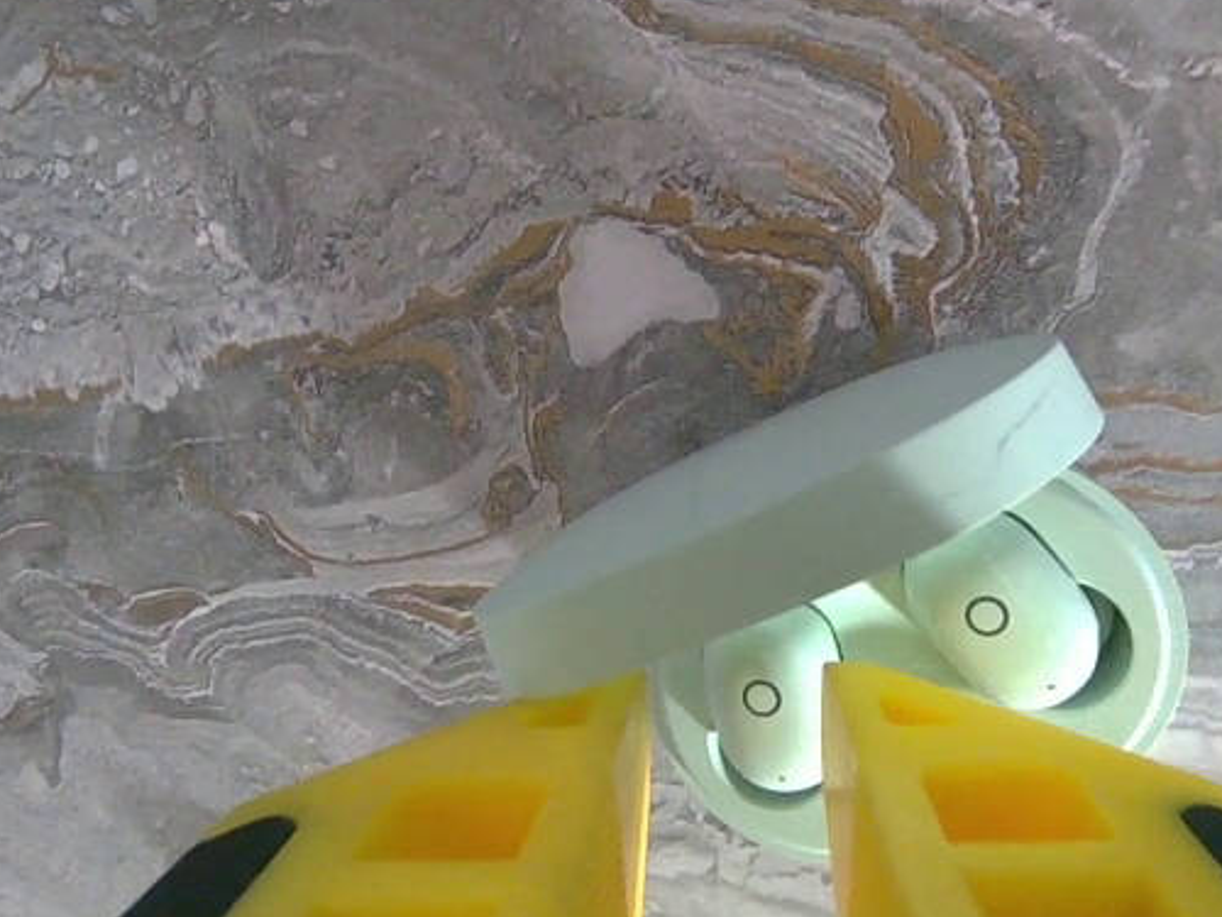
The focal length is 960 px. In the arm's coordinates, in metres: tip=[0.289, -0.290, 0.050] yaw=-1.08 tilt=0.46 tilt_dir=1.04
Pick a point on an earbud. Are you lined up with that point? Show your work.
Earbud: pixel (993, 600)
Spot straight below the gripper: (755, 674)
Error right in the image: about 0.025 m
Error up in the image: about 0.011 m
Image right, in the arm's axes = (cos(yaw), sin(yaw)) = (cos(-1.08), sin(-1.08)) = (0.471, -0.882)
Image up, in the arm's axes = (-sin(yaw), cos(yaw)) = (0.882, 0.471)
Move = error right * image right + error up * image up = 0.025 * (0.471, -0.882) + 0.011 * (0.882, 0.471) = (0.021, -0.017) m
Goal = tip + move = (0.289, -0.290) + (0.021, -0.017) = (0.310, -0.307) m
Length of the move = sqrt(0.021^2 + (-0.017)^2) = 0.027 m
Lined up (within 0.02 m)? 0.027 >= 0.02, so no
